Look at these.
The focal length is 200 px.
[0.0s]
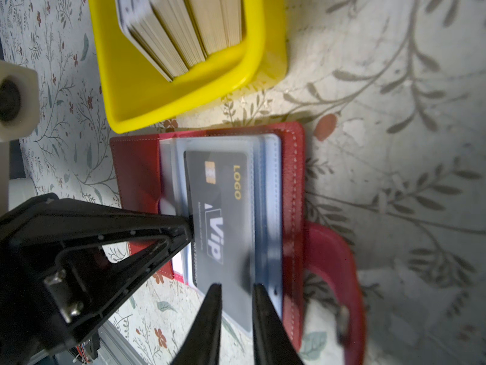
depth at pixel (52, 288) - 0.098 m
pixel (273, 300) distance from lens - 0.099 m
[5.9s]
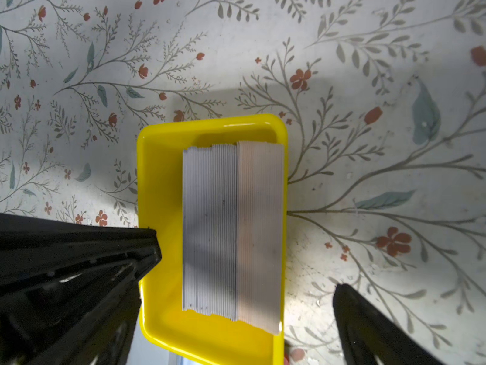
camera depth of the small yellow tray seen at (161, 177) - 0.136 m
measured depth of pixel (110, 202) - 0.198 m
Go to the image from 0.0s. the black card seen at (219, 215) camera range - 0.109 m
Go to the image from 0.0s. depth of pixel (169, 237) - 0.124 m
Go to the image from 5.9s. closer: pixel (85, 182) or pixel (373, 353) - pixel (373, 353)
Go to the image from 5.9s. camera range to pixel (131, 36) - 0.179 m
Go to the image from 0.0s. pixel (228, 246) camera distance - 0.108 m
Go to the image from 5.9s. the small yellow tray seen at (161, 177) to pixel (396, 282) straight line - 0.154 m
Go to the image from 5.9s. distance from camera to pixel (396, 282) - 0.120 m
